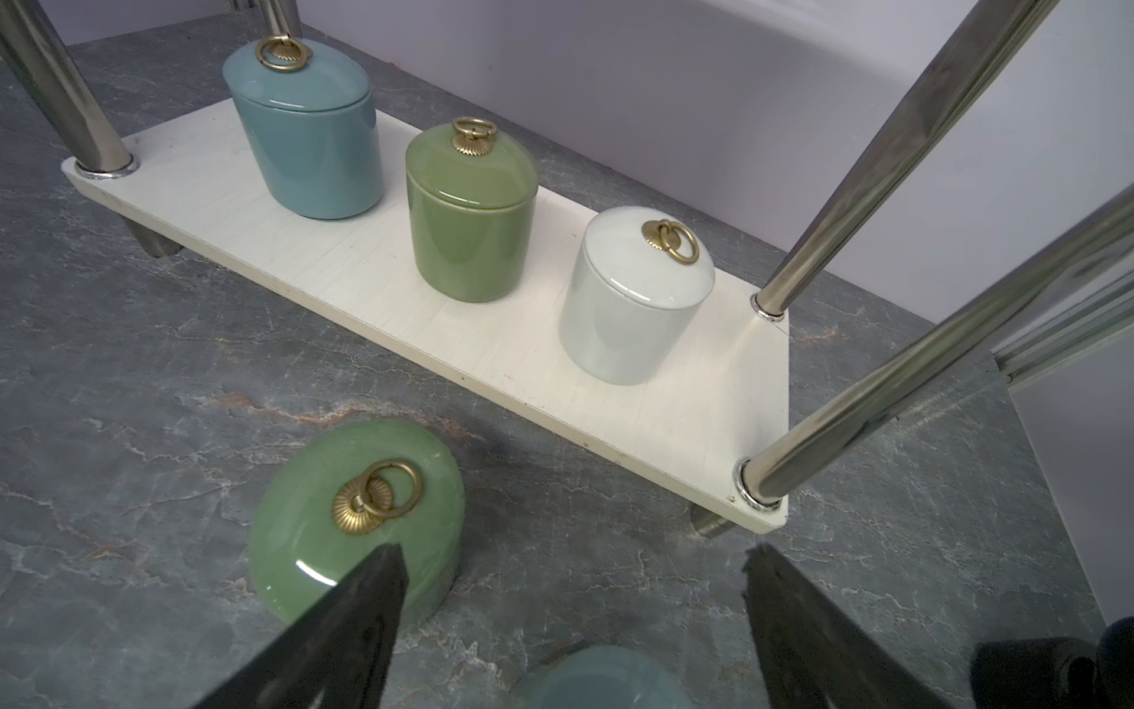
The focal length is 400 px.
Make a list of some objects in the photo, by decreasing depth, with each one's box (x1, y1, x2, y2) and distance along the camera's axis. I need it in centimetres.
white metal shelf: [62, 101, 788, 533], 27.3 cm
blue ceramic jar: [223, 37, 383, 219], 22.3 cm
green ceramic jar: [406, 118, 539, 302], 21.2 cm
white ceramic jar: [559, 207, 715, 385], 20.0 cm
green ceramic jar: [249, 419, 465, 632], 15.8 cm

